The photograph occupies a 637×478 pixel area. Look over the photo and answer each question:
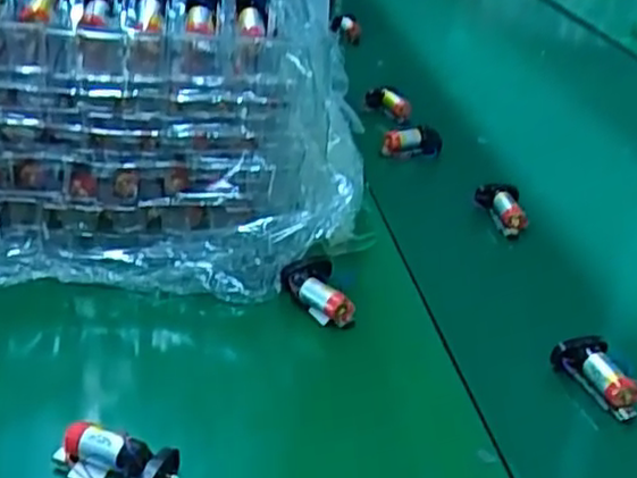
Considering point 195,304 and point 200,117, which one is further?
point 195,304

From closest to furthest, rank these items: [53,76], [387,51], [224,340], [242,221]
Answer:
1. [53,76]
2. [242,221]
3. [224,340]
4. [387,51]

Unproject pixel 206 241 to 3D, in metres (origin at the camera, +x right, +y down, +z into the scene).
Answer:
(-0.066, 0.001, 0.456)

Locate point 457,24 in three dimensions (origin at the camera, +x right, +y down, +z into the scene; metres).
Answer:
(0.224, -0.347, 1.271)

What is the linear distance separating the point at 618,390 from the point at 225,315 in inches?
8.85

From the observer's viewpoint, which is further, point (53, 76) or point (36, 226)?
point (36, 226)

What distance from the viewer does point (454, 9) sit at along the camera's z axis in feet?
4.207

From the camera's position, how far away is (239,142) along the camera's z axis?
0.429 metres

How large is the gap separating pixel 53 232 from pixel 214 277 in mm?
97

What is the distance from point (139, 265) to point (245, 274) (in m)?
0.063

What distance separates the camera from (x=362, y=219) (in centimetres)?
50.5

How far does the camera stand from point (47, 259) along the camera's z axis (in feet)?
1.493

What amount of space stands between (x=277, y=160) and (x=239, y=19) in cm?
8.2

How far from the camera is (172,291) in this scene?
1.520 feet

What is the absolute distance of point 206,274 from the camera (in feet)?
1.511

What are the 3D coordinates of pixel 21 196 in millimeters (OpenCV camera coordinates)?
(-163, -23, 427)

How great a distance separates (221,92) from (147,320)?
154 millimetres

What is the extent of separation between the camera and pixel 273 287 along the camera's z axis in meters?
0.481

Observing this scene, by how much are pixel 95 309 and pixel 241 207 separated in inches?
4.32

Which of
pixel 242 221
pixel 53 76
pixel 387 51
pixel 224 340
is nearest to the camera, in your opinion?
pixel 53 76

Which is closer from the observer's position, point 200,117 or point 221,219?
point 200,117

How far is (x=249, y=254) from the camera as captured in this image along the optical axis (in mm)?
461

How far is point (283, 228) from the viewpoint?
1.482ft
